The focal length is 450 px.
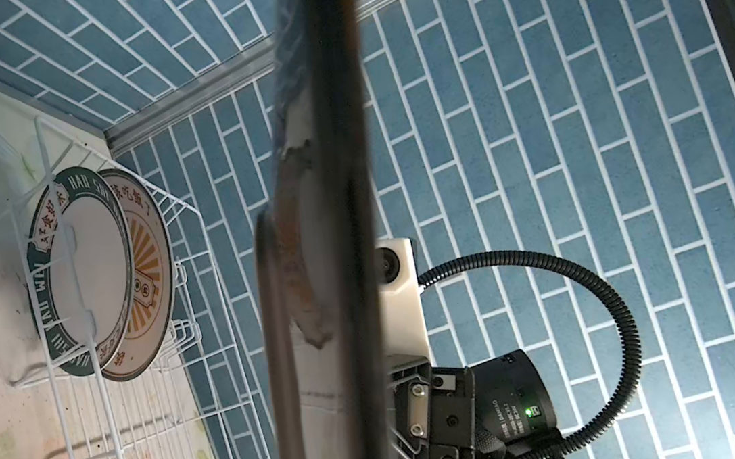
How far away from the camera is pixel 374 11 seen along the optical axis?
771mm

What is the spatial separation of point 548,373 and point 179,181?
2.131 ft

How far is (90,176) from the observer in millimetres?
375

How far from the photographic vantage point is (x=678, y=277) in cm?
72.6

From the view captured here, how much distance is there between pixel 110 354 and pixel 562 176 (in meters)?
0.644

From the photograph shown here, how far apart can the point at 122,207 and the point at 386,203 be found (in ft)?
1.401

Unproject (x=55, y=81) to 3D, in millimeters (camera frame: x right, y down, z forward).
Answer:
(-422, -190, 577)

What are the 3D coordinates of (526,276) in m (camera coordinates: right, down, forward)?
(0.221, 0.073, 0.736)

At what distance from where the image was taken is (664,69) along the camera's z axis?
0.749 meters

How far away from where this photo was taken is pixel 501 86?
756mm

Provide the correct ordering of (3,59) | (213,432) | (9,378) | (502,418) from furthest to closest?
(213,432)
(3,59)
(9,378)
(502,418)

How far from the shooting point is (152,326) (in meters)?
0.387

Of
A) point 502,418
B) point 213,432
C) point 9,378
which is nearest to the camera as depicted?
point 502,418

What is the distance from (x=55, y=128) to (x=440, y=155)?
54.2 centimetres

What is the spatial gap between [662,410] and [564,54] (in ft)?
1.575

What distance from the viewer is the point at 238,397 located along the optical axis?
723 millimetres

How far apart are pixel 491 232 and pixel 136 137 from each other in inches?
23.35

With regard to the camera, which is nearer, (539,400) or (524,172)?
(539,400)

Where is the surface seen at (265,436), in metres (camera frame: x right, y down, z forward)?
(-0.172, 0.329, 0.716)

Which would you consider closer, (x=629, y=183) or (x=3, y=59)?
(x=3, y=59)

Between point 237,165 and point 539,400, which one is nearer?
point 539,400

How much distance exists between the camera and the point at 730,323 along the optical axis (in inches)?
28.28

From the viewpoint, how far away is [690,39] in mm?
751
